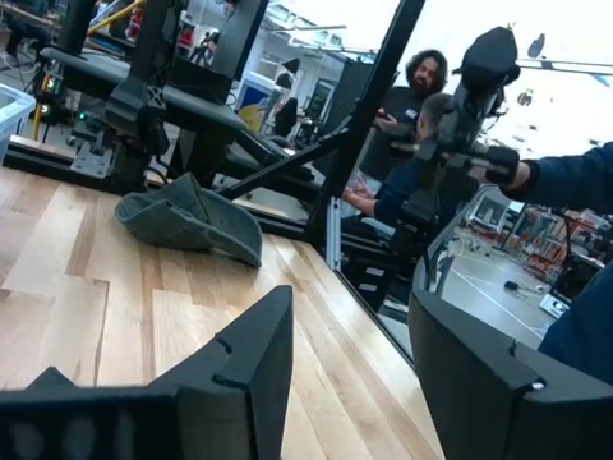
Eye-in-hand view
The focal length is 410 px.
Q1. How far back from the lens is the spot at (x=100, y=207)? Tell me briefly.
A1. Looks like 22.6 inches.

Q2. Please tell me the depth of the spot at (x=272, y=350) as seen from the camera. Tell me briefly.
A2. Looks like 2.9 inches.

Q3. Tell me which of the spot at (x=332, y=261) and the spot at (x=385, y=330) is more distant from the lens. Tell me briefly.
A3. The spot at (x=332, y=261), I'd say.

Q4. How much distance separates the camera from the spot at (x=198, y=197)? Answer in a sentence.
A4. The spot at (x=198, y=197) sits about 24.6 inches away.

